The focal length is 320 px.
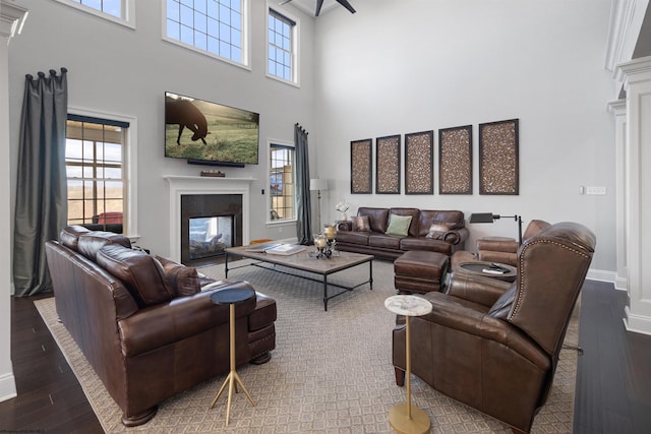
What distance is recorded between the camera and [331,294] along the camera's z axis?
12.6ft

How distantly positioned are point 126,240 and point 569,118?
5.85m

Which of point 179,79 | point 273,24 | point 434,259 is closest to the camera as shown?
point 434,259

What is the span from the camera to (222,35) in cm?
613

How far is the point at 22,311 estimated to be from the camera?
3.34 metres

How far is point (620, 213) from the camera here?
13.2 ft

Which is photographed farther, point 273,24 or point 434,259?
point 273,24

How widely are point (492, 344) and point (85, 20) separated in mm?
5995

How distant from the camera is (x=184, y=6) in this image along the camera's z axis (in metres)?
5.59

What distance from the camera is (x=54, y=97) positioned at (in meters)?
4.09

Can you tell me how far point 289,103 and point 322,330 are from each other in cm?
574

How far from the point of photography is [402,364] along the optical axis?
1.95 m

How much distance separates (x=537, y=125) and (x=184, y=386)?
565cm

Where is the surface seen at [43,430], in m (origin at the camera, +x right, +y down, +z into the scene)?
(-1.46, 1.11, 1.67)

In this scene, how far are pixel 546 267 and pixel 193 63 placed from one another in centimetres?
606

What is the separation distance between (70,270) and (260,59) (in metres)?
5.77

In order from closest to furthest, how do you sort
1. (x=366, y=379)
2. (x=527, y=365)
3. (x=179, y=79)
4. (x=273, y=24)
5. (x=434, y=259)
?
(x=527, y=365)
(x=366, y=379)
(x=434, y=259)
(x=179, y=79)
(x=273, y=24)

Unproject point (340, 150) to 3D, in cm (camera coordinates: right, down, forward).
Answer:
(34, -153, 746)

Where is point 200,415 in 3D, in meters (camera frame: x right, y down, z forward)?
(-0.69, 1.10, 1.78)

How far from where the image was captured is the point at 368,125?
22.8 feet

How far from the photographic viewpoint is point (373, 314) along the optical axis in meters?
3.24

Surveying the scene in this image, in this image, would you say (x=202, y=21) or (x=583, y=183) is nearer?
(x=583, y=183)

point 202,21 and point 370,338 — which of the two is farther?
point 202,21
